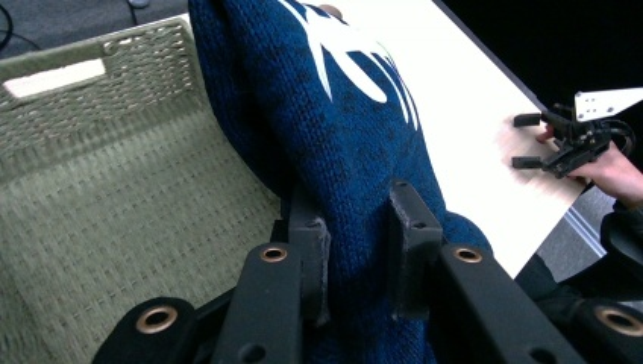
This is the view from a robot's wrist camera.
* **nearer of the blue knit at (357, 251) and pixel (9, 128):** The blue knit at (357, 251).
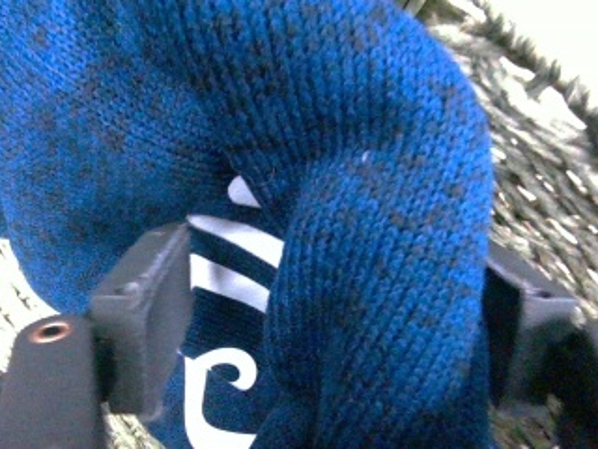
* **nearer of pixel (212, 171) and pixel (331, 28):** Pixel (331, 28).
